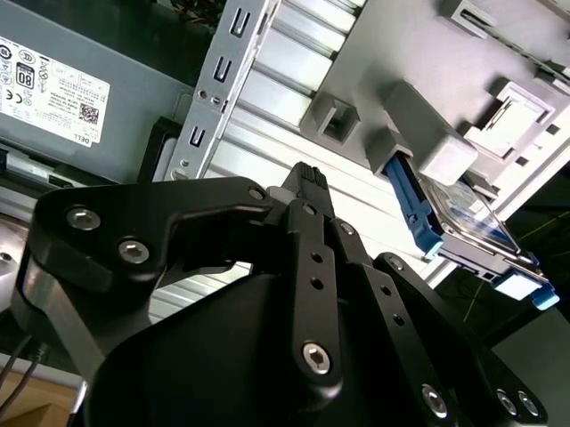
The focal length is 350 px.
- the disk seen at (468, 223) distance from viewpoint (mm): 263
- front-most of point (291, 190), point (169, 165): point (291, 190)
- less depth (point (528, 49) vs point (191, 184)): point (191, 184)
- farther from viewpoint point (110, 77) vs point (274, 43): point (274, 43)
- distance from camera to point (118, 68) (mm): 181
